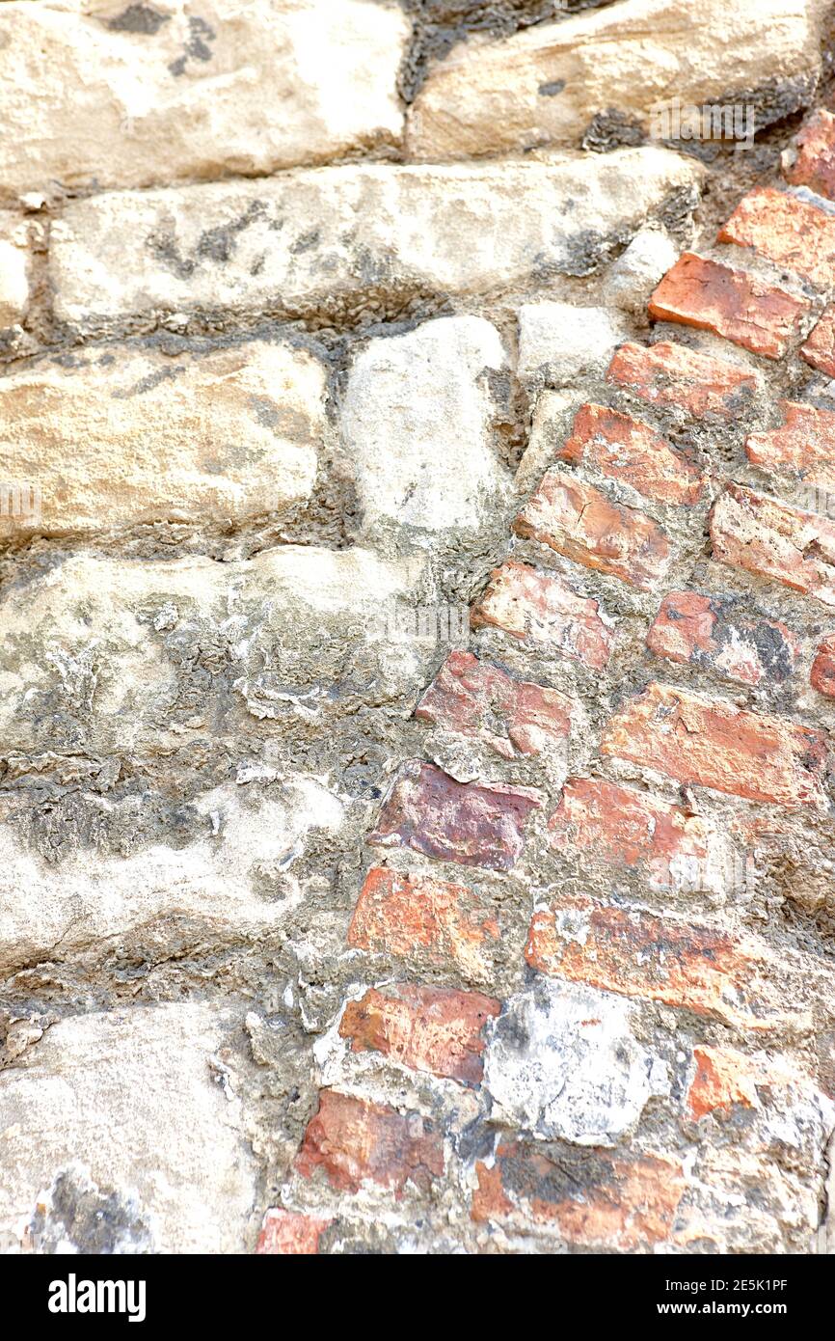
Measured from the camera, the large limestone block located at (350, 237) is 131.7 cm away.
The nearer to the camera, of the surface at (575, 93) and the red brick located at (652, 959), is the red brick located at (652, 959).
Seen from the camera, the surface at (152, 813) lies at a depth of 115.0 cm.
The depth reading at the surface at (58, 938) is 111.1 cm.
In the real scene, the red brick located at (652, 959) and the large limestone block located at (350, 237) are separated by 68.7 cm, point to point.
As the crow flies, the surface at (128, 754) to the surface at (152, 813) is 5.4 cm.
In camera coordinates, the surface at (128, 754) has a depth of 117.0 cm.
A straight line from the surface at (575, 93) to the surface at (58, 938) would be 86.9 cm long.
